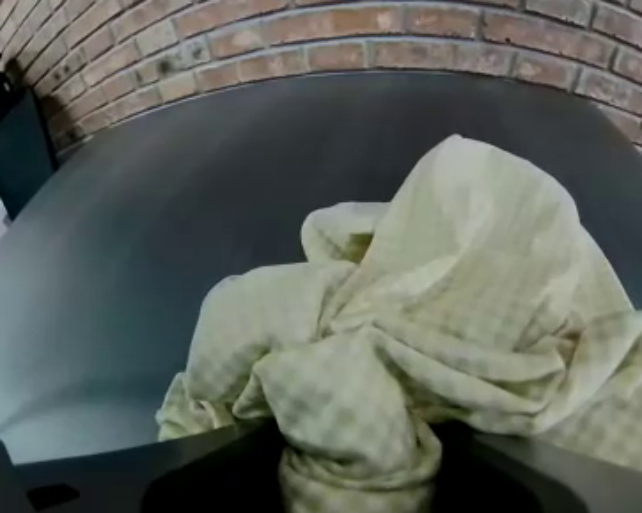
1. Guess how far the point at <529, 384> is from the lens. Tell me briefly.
Estimated at 5.7 centimetres.
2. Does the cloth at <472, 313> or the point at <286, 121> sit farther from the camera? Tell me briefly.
The point at <286, 121> is deeper.
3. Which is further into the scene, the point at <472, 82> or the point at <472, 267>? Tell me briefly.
Probably the point at <472, 82>.
